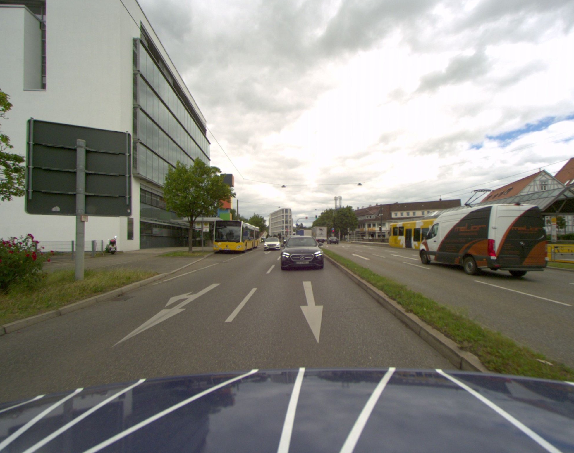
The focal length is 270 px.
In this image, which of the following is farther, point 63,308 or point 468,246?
point 468,246

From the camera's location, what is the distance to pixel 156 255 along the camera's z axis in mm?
21233

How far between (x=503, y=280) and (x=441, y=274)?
79.7 inches

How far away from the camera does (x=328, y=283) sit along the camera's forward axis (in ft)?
29.1

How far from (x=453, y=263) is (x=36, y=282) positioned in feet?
45.5

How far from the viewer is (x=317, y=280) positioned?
9.37m

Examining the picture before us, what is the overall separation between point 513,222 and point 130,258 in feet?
67.8

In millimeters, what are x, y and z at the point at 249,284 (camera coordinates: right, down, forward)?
(-1276, 2032, 9384)

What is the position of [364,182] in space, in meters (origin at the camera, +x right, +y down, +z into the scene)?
(8.85, -4.88, 29.64)

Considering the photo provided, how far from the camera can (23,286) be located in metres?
7.29

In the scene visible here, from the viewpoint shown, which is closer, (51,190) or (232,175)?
(51,190)

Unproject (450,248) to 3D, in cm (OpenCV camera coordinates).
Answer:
(694, 94, 1076)

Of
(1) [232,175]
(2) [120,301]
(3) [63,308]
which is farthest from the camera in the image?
(1) [232,175]

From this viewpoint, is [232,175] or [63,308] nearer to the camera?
[63,308]

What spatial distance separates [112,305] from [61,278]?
3528 millimetres

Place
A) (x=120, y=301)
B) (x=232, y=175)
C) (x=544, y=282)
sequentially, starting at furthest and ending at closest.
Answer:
1. (x=232, y=175)
2. (x=544, y=282)
3. (x=120, y=301)

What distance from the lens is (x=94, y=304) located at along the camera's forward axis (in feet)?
22.0

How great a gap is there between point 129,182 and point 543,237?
44.2 ft

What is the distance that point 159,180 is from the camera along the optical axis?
1163 inches

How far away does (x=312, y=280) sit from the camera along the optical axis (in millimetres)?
9342

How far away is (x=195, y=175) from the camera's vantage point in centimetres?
2219

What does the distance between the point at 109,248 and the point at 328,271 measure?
56.0 feet

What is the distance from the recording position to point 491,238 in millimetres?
8530
